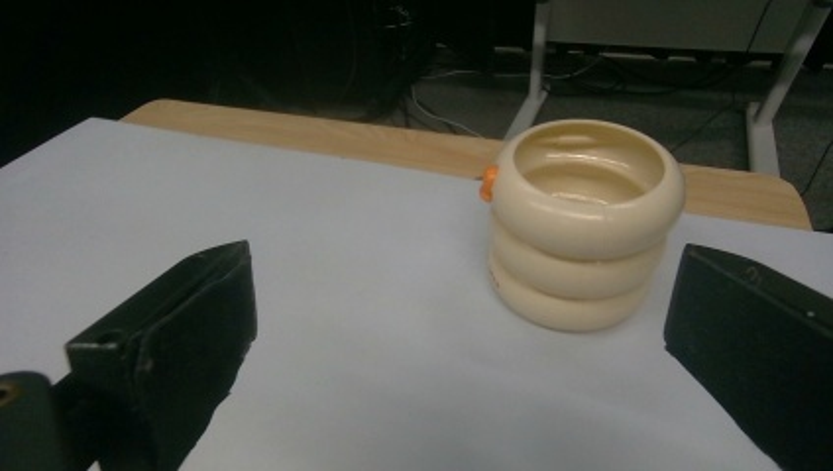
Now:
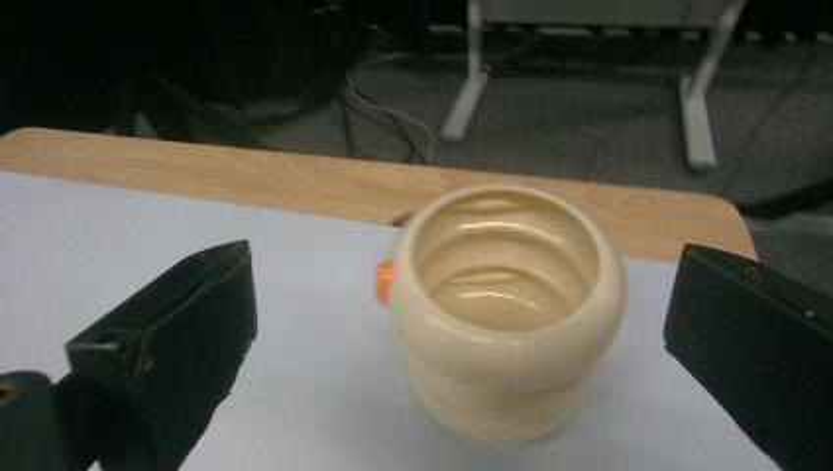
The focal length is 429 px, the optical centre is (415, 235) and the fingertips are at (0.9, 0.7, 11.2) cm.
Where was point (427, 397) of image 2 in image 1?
[508, 286]
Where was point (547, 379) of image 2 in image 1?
[617, 251]
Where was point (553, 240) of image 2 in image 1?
[622, 170]
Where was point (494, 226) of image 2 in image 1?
[574, 158]
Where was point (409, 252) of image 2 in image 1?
[511, 158]
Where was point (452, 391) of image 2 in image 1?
[536, 266]
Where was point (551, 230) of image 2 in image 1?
[621, 159]
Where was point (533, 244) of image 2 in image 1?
[602, 178]
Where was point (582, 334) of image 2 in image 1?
[648, 215]
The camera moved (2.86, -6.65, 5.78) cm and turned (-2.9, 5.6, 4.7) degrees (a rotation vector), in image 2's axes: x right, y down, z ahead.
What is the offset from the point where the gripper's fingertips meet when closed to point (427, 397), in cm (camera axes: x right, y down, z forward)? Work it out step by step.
In image 1: (508, 286)
Lens distortion: small
Corrected for the turn = (508, 286) rotated by (2.9, -5.6, -4.7) degrees = (467, 258)
Shift in y = 258 - 397 = -139 px
Pixels from centre = 258 - 235 = 23 px
Depth = (focal length · move down - pixels from centre · move ahead) / shift = (429 · (-6.65) - 23 · 5.78) / (-139) = (-2852.85 - 132.94) / (-139) = -2985.79 / (-139) = 21.5 cm
Right of the camera = (x - centre x) · depth / focal length = (427 - 415) · 21.5 / 429 = 0.6 cm
Down from the camera = (y - centre y) · depth / focal length = (397 - 235) · 21.5 / 429 = 8.1 cm
From the fingertips = (right, down, depth) - fingertips = (0.6, 8.1, 21.5) - (0.9, 0.7, 11.2) = (-0.3, 7.4, 10.3) cm
Between the fingers? no
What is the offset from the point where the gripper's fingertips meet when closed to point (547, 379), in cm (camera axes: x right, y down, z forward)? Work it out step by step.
In image 1: (617, 251)
Lens distortion: small
Corrected for the turn = (617, 251) rotated by (2.9, -5.6, -4.7) degrees = (568, 215)
Shift in y = 215 - 379 = -164 px
Pixels from centre = 215 - 235 = -20 px
Depth = (focal length · move down - pixels from centre · move ahead) / shift = (429 · (-6.65) - (-20) · 5.78) / (-164) = (-2852.85 - (-115.6)) / (-164) = -2737.25 / (-164) = 16.7 cm
Right of the camera = (x - centre x) · depth / focal length = (547 - 415) · 16.7 / 429 = 5.1 cm
Down from the camera = (y - centre y) · depth / focal length = (379 - 235) · 16.7 / 429 = 5.6 cm
From the fingertips = (right, down, depth) - fingertips = (5.1, 5.6, 16.7) - (0.9, 0.7, 11.2) = (4.2, 4.9, 5.5) cm
Between the fingers? no
